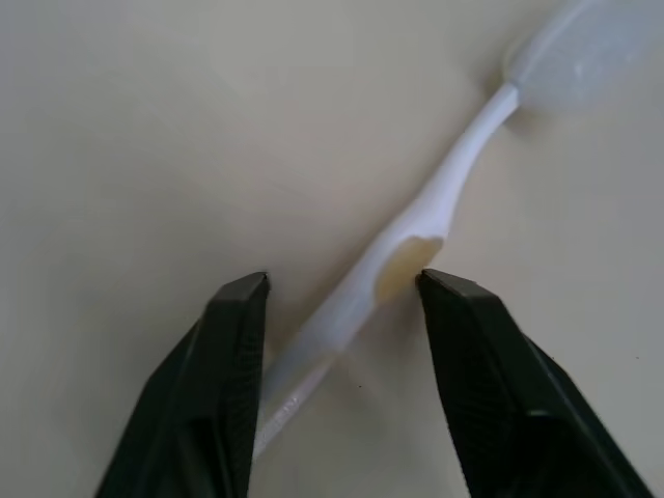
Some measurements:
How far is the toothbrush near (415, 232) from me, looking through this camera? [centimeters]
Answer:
9.9
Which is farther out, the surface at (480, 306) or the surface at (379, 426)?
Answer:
surface at (379, 426)
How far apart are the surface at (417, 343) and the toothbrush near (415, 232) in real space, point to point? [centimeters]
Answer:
2.7
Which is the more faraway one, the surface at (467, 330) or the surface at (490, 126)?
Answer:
surface at (490, 126)
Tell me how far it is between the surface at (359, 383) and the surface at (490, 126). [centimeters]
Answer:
7.3
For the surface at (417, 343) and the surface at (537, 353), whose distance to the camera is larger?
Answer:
surface at (417, 343)
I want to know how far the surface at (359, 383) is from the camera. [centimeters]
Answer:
9.6
